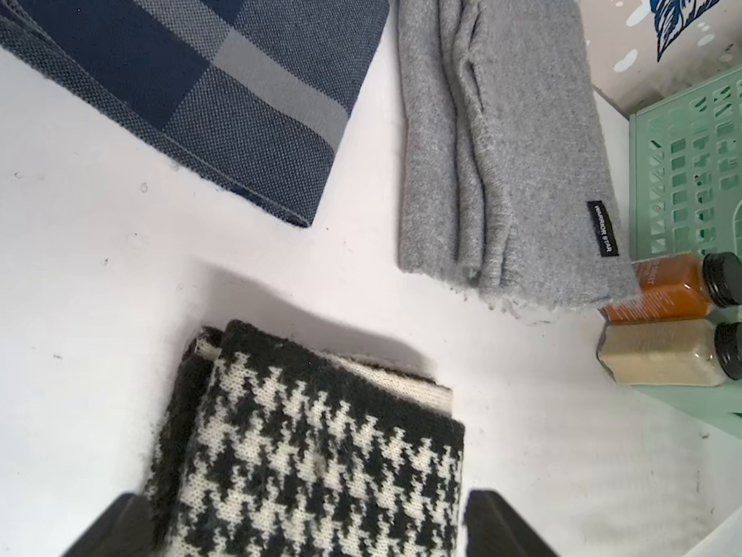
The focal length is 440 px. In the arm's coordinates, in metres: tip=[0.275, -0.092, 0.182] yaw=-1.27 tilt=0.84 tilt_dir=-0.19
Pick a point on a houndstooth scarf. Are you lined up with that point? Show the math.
Houndstooth scarf: at (299, 420)
Spot straight below the gripper: (175, 434)
Gap right in the image ≈ 0.058 m
Gap up in the image ≈ 0.006 m
Image right, in the arm's axes = (cos(yaw), sin(yaw)) = (cos(-1.27), sin(-1.27)) = (0.296, -0.955)
Image up, in the arm's axes = (-sin(yaw), cos(yaw)) = (0.955, 0.296)
Move = gap right × image right + gap up × image up = 0.058 × (0.296, -0.955) + 0.006 × (0.955, 0.296) = (0.023, -0.054) m
New position = tip + move = (0.275, -0.092) + (0.023, -0.054) = (0.298, -0.146) m
Length of the move = √(0.023² + (-0.054)²) = 0.059 m
Lined up (within 0.02 m)? 0.059 ≥ 0.02, so no
